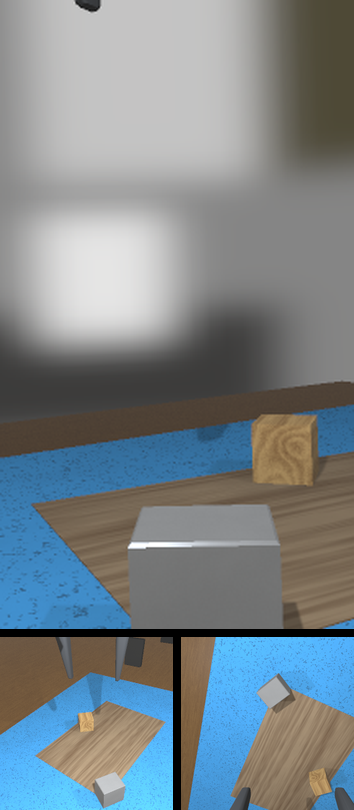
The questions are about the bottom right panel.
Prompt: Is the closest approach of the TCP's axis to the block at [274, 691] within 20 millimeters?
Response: no

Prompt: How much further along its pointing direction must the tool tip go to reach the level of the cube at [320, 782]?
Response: ~9.2 inches

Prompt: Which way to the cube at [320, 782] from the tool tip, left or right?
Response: right

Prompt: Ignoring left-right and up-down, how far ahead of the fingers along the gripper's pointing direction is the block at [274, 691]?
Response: ~9.0 inches

